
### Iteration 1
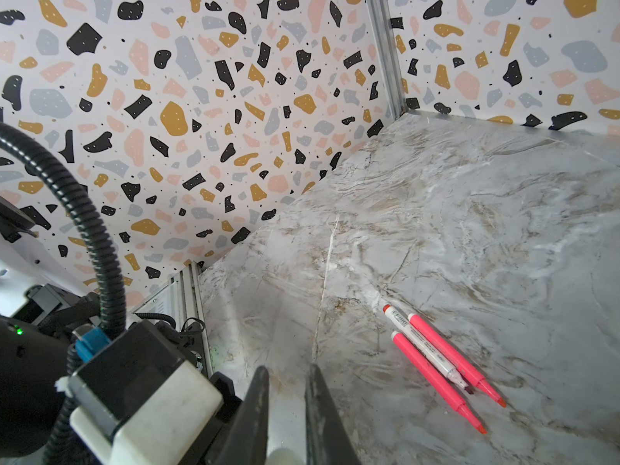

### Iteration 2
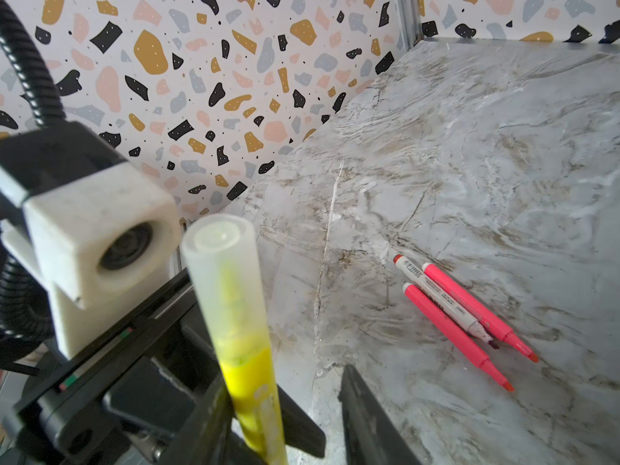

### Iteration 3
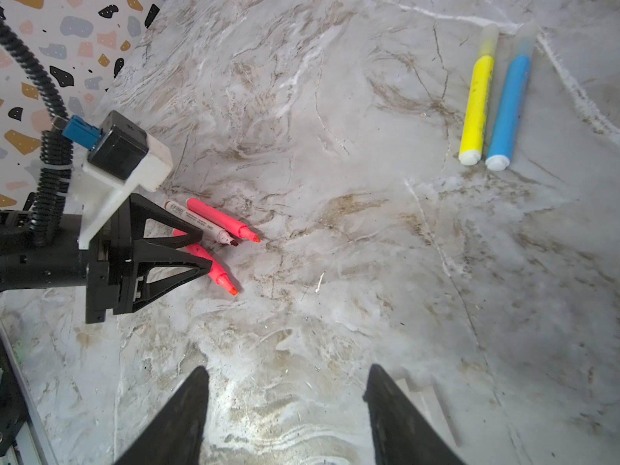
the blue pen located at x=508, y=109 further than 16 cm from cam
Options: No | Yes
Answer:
Yes
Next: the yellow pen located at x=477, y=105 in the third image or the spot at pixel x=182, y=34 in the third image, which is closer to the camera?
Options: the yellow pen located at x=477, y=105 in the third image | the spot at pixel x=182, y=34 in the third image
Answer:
the yellow pen located at x=477, y=105 in the third image
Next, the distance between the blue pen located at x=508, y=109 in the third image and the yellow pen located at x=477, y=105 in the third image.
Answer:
2.2 cm
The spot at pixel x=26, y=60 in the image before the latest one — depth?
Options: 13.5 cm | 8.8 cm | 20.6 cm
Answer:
8.8 cm
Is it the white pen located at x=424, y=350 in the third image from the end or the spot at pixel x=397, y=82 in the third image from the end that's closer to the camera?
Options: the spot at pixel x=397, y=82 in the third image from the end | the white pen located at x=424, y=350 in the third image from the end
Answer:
the white pen located at x=424, y=350 in the third image from the end
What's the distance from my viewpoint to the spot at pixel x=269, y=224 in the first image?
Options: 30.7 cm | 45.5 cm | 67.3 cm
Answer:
67.3 cm
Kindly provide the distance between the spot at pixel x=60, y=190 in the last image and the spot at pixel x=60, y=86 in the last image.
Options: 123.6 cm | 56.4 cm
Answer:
56.4 cm
